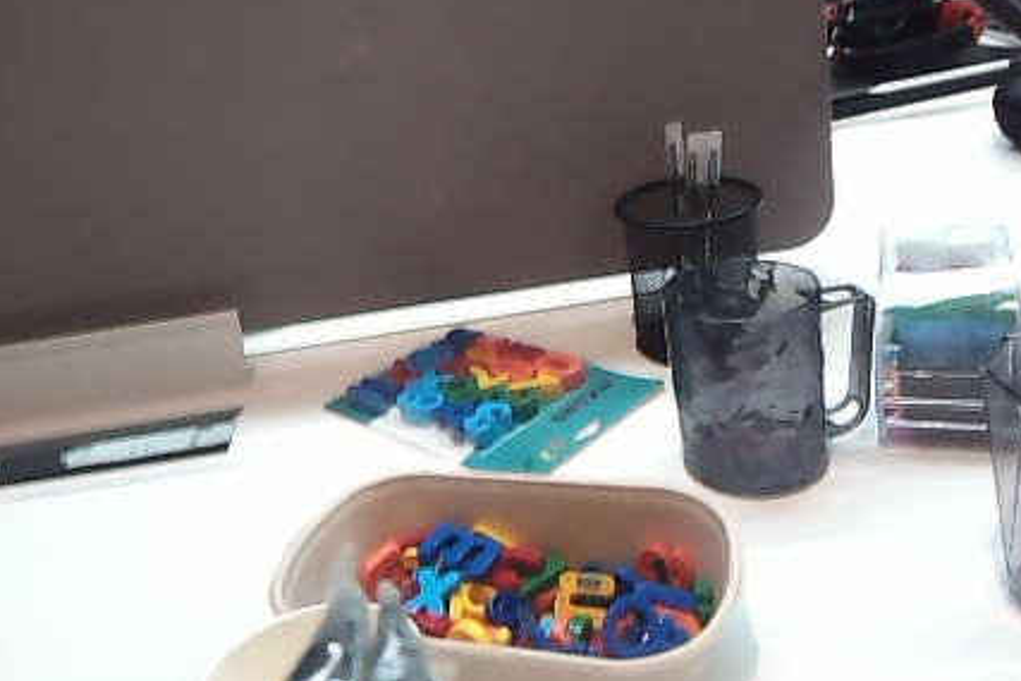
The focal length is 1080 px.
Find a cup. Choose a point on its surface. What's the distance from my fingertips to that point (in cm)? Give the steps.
Where the fingertips would meet: pixel (366, 618), depth ≈ 9.6 cm
Cup: pixel (744, 316), depth ≈ 51.5 cm
Ahead = object depth - fingertip depth = 51.5 - 9.6 = 41.9 cm
Right of the fingertips ≈ 14.0 cm
Down from the fingertips ≈ 2.0 cm
Total distance = sqrt(ahead^2 + right^2 + down^2) = sqrt(41.9^2 + 14.0^2 + 2.0^2) = 44.2 cm
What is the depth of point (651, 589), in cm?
41.3
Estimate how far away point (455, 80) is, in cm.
72.8
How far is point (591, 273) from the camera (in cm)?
78.1
